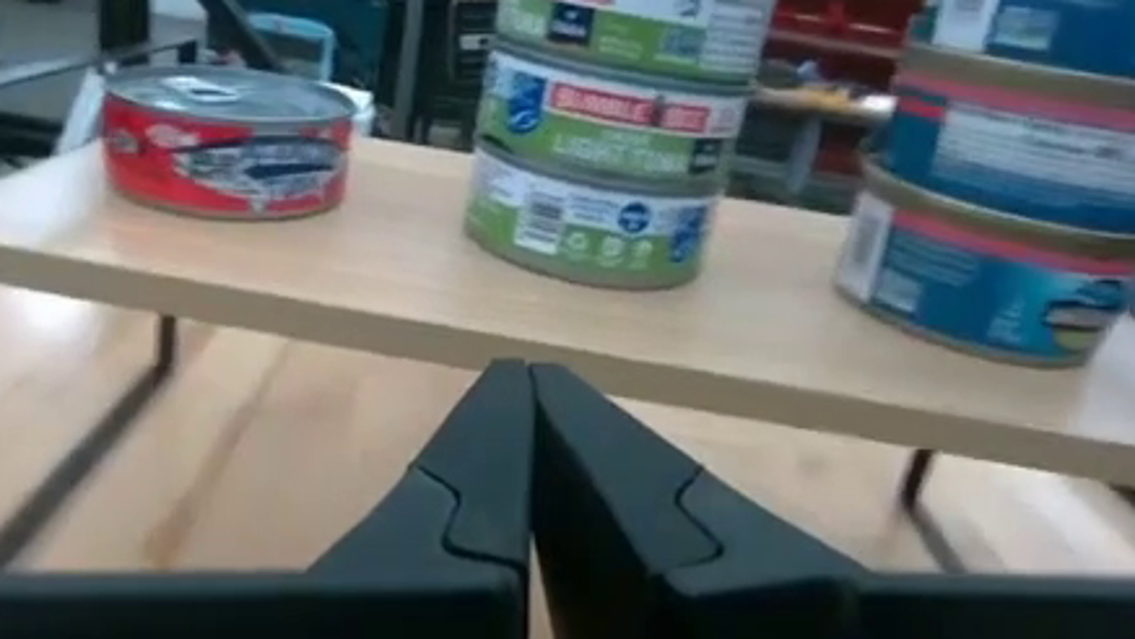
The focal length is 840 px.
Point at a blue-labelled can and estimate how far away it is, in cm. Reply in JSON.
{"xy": [1006, 287], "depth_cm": 24.0}
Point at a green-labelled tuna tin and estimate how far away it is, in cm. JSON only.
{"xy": [648, 16], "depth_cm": 22.9}
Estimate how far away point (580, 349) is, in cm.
21.6
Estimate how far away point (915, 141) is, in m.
0.252
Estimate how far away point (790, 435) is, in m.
0.493
